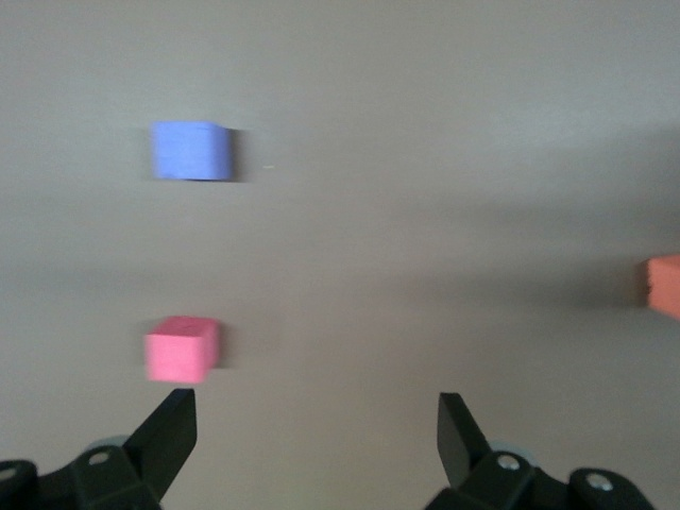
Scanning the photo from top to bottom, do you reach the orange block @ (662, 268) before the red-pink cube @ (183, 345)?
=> Yes
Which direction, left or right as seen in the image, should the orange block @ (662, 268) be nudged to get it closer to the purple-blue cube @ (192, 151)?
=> Left
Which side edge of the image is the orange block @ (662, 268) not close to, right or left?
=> Left
